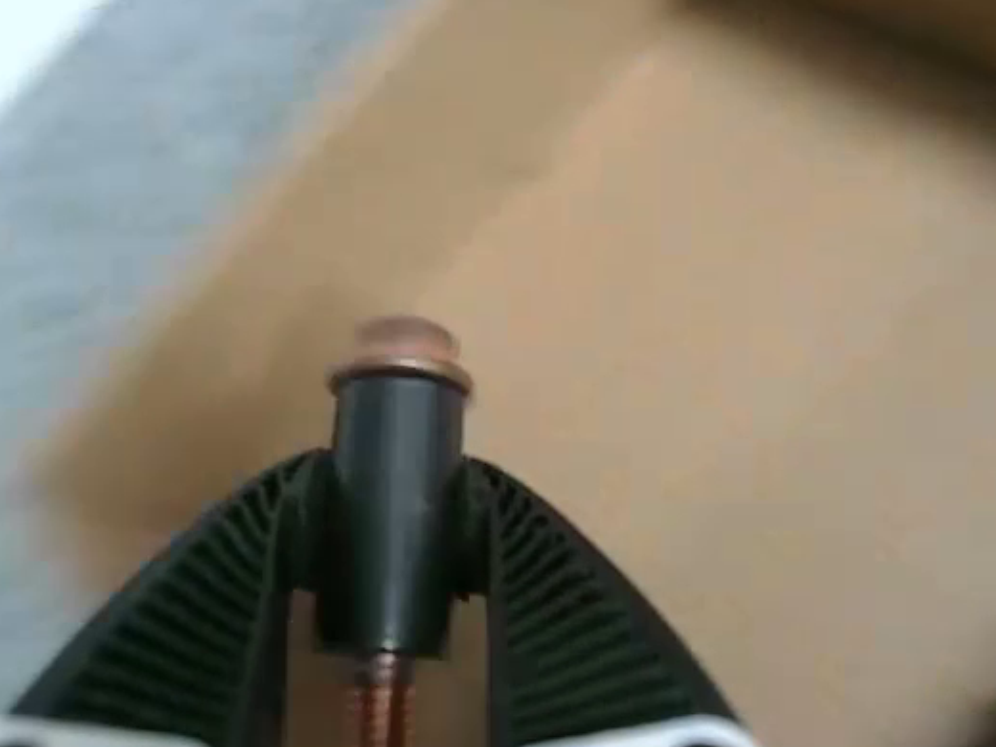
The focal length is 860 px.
is the dark cylinder seen at 387,575 more than 2.7 centimetres across
no
Which vertical direction in the frame gets the dark cylinder seen at 387,575 over to the cardboard box seen at 686,144?
up
Direction check: does moving the dark cylinder seen at 387,575 to the cardboard box seen at 686,144 mean going left or right in the image?
right
